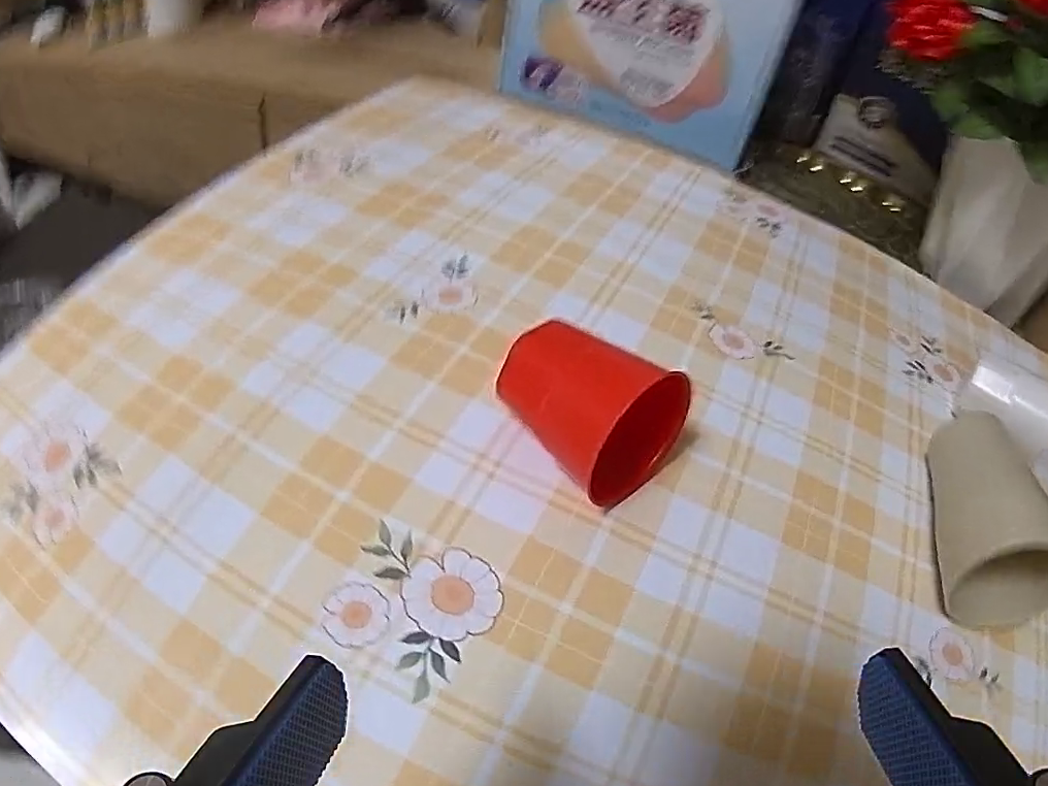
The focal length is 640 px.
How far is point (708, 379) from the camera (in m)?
0.345
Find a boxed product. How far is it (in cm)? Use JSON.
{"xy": [646, 23], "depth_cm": 49.2}
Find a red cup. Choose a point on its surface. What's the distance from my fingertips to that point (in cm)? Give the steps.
Where the fingertips would meet: pixel (597, 639), depth ≈ 13.1 cm
Red cup: pixel (606, 410), depth ≈ 23.7 cm
Ahead = object depth - fingertip depth = 23.7 - 13.1 = 10.6 cm
Right of the fingertips ≈ 0.3 cm
Down from the fingertips ≈ -5.9 cm
Total distance = sqrt(ahead^2 + right^2 + down^2) = sqrt(10.6^2 + 0.3^2 + (-5.9)^2) = 12.1 cm
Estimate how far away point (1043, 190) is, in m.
0.387
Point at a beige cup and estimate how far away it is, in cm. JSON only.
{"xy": [1002, 545], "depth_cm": 24.3}
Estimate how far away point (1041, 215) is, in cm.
40.6
